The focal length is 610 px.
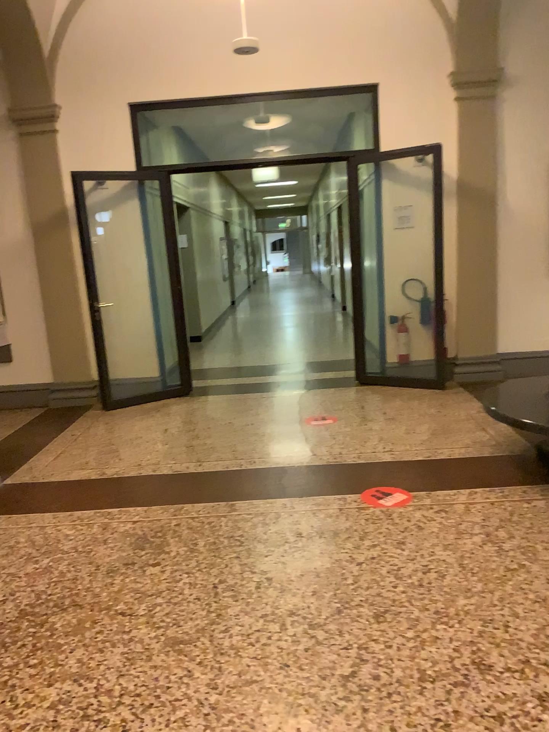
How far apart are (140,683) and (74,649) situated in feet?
1.19

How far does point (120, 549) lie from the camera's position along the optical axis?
10.3 feet

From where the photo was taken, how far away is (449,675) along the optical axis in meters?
2.08

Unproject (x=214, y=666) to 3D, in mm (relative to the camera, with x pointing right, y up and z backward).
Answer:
(-213, -1118, -2201)

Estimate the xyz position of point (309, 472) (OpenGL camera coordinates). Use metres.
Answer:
(0.24, -0.75, -4.02)

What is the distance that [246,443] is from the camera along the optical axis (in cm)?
466

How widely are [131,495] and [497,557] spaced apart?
7.18ft

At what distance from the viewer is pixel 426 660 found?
7.07 ft

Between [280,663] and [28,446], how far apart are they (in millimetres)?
3462

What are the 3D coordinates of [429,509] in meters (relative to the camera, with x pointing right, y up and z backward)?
(0.86, -0.84, -3.36)

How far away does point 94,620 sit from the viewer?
2.52 meters

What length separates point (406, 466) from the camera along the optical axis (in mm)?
3994

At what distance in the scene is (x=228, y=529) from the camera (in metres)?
3.29

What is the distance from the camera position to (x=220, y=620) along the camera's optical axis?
2.47 m

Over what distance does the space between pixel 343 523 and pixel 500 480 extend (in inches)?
42.4

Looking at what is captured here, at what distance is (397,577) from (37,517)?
2137 millimetres

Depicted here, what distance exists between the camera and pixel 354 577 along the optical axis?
8.95ft
